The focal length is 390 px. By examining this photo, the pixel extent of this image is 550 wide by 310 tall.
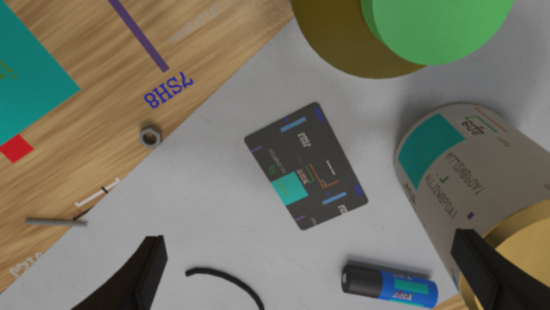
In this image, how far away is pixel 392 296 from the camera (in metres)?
0.287

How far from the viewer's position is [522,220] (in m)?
0.148

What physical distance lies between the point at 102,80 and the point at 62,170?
7.5cm

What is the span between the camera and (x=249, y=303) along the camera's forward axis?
32.0cm

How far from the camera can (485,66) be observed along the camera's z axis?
22.9 cm

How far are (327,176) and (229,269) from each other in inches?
4.37

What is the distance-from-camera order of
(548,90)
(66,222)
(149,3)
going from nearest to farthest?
(149,3), (548,90), (66,222)

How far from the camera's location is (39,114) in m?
0.244

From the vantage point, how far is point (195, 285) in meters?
0.310

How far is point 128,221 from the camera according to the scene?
28.1 centimetres

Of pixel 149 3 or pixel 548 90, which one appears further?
pixel 548 90

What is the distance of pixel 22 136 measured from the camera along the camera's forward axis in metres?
0.251

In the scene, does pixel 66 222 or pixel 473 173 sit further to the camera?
pixel 66 222

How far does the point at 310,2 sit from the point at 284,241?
0.681ft

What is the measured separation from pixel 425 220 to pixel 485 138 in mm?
51

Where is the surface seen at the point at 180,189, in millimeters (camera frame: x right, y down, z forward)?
(-66, 24, 269)

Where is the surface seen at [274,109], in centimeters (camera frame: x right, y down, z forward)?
(0.0, -2.8, 24.2)

